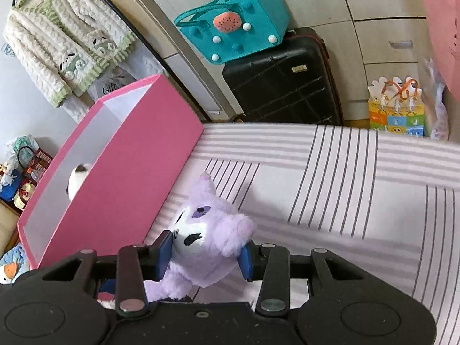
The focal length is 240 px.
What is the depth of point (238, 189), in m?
0.257
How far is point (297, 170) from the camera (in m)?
0.228
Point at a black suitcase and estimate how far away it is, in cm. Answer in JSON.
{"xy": [284, 82], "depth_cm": 69.5}
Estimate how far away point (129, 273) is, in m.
0.075
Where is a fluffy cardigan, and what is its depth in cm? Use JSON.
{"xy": [63, 33], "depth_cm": 81.4}
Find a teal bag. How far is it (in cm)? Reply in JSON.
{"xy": [245, 22], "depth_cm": 59.0}
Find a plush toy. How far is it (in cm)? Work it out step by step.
Pixel: (210, 231)
Opposite edges: (174, 234), (233, 268)
Apparent span = sqrt((233 - 174)**2 + (268 - 234)**2) = 68 px
True span ~ 4.0 cm
Depth = focal length * true span / apparent span = 240 * 4.0 / 68 = 14.1 cm
